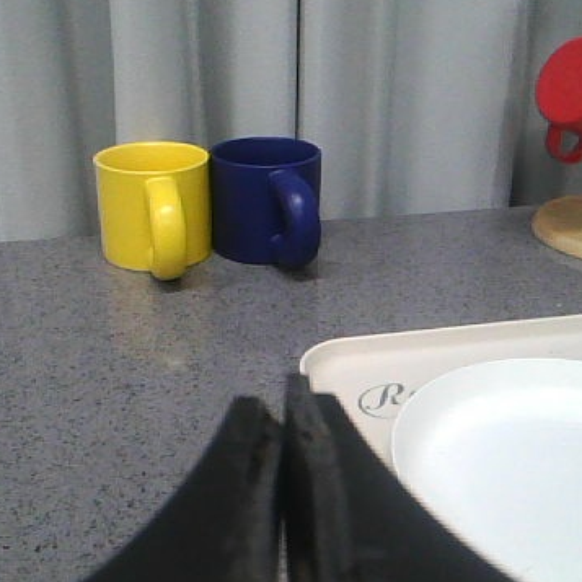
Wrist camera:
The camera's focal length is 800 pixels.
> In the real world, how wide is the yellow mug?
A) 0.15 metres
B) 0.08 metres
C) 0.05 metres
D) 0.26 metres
B)
